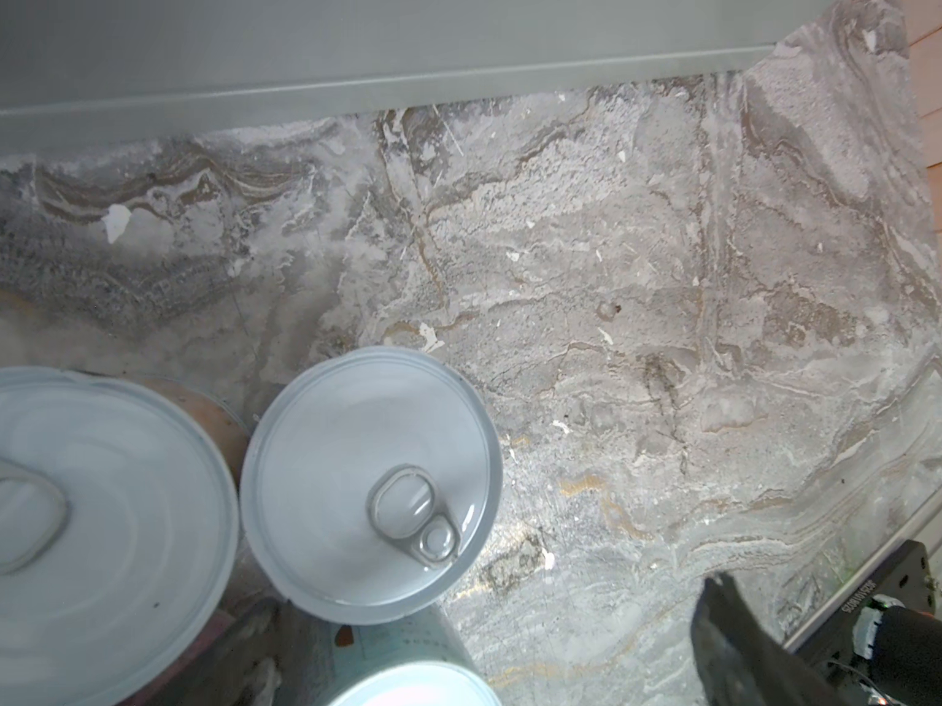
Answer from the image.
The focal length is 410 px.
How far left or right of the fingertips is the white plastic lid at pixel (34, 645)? Just about 10.0 centimetres to the left.
